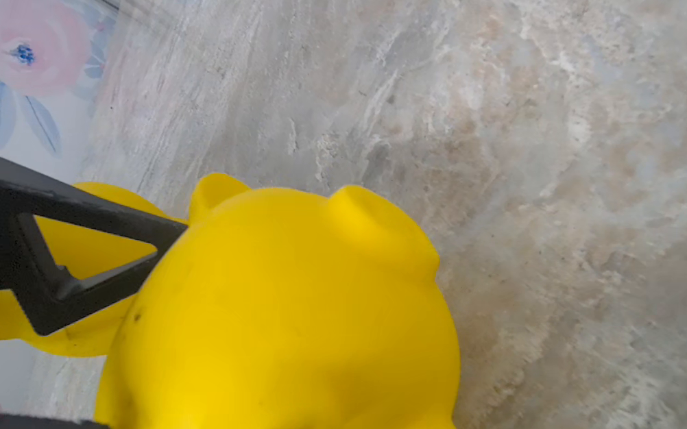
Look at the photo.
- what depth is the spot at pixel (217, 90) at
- roughly 40.2 cm
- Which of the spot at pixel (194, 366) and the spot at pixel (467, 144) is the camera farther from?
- the spot at pixel (467, 144)
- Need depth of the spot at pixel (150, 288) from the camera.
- roughly 12.6 cm
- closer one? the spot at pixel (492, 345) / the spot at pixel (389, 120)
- the spot at pixel (492, 345)
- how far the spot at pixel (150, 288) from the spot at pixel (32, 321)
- roughly 10.9 cm
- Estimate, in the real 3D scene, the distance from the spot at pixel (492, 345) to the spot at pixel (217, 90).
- roughly 31.9 cm
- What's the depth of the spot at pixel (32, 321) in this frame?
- roughly 20.1 cm
